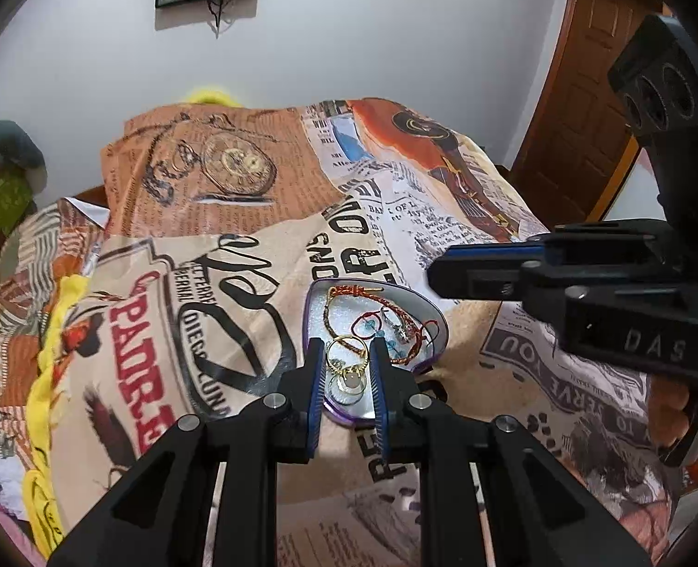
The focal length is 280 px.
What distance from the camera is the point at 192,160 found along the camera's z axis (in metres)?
0.345

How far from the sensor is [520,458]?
0.051 meters

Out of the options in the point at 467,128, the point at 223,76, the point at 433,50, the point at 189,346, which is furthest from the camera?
the point at 467,128

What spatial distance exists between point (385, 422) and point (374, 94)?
1482mm

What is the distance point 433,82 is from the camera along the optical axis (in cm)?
120.5

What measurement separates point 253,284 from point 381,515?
202 mm

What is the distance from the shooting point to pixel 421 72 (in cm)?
114.2

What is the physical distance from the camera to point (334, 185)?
0.442 meters

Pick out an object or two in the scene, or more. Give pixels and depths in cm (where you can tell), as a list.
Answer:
- yellow cloth (48, 347)
- purple heart-shaped tin (434, 310): 19.4 cm
- printed bedspread (236, 301): 21.2 cm
- wooden door (578, 117)
- pale stone (352, 379): 17.1 cm

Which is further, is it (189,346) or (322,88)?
(322,88)

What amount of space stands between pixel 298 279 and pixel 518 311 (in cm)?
18.5

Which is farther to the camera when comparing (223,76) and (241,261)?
(223,76)

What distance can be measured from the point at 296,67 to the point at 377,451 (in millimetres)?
1326

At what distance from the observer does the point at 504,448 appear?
0.184 feet

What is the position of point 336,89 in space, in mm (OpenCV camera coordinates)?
(-61, -899, 1101)

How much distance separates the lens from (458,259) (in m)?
0.111

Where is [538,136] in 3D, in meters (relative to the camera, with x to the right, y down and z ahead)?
(1.365, -1.044, 1.502)

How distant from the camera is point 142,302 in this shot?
0.180 metres
